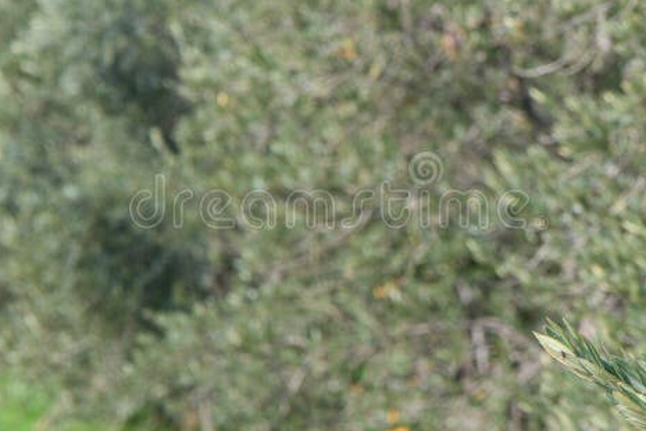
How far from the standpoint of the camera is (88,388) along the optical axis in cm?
995

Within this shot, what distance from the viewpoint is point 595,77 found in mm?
6587

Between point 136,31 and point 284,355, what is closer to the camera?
point 284,355

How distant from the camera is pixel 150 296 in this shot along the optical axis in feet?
32.4

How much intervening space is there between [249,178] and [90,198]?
236cm

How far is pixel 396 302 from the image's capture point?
6685mm

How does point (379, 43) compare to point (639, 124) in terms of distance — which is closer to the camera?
point (639, 124)

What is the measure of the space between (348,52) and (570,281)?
2.23 meters

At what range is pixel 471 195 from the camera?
6.35 meters

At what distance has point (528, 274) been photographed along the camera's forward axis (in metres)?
5.75

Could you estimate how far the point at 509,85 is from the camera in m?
6.77

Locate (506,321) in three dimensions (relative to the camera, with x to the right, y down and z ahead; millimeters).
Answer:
(1162, 673, 6587)

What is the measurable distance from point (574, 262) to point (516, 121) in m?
1.55

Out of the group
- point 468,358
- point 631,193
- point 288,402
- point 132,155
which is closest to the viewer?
point 631,193

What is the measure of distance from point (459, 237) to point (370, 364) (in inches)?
46.5

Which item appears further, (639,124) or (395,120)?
(395,120)

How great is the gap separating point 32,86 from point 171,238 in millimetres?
2121

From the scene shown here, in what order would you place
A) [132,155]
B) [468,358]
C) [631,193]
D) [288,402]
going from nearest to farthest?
1. [631,193]
2. [468,358]
3. [288,402]
4. [132,155]

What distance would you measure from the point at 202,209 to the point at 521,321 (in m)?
3.15

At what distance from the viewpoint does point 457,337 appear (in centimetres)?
656

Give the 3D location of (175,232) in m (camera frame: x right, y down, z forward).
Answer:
(-1.32, 0.15, 9.36)

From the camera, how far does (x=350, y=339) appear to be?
7279 mm

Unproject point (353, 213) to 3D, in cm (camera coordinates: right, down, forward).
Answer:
(21, -1, 698)
